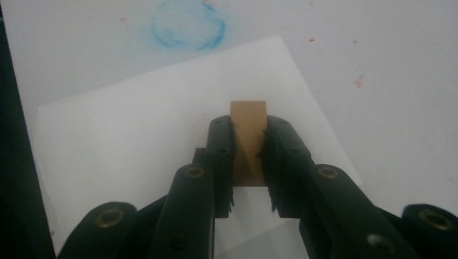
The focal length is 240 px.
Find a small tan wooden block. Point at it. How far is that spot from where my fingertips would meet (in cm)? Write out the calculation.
Where the fingertips would meet: pixel (247, 143), depth ≈ 11.2 cm
Small tan wooden block: pixel (248, 134), depth ≈ 10.0 cm
Forward = object depth - fingertip depth = 10.0 - 11.2 = -1.2 cm
Right of the fingertips ≈ 0.0 cm
Down from the fingertips ≈ -0.4 cm
Distance = √(forward² + right² + down²) = √((-1.2)² + 0.0² + (-0.4)²) = 1.3 cm
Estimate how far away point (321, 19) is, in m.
0.170
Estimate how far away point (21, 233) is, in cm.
10.9
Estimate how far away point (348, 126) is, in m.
0.145
